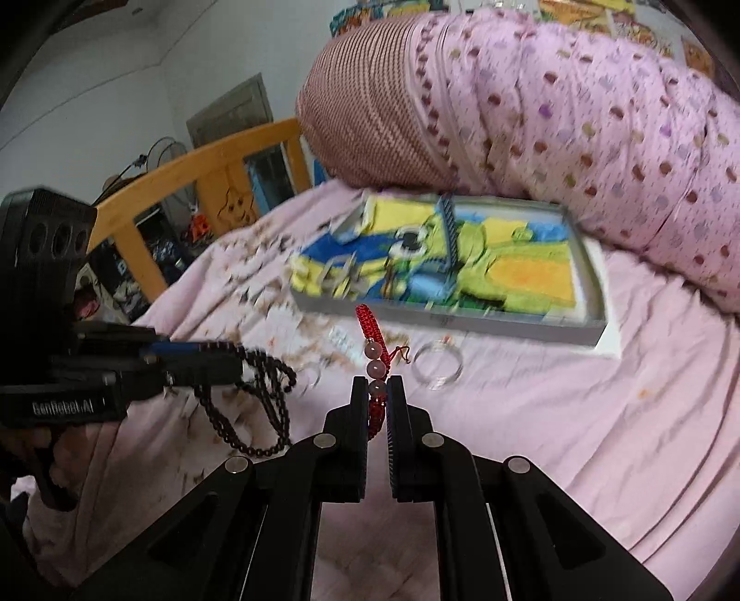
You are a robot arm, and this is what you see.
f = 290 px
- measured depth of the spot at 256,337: 31 centimetres
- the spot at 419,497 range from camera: 7 centimetres
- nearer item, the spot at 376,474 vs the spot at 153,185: The spot at 376,474
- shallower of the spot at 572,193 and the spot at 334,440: The spot at 334,440
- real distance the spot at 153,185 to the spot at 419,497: 53 centimetres
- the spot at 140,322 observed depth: 33 centimetres
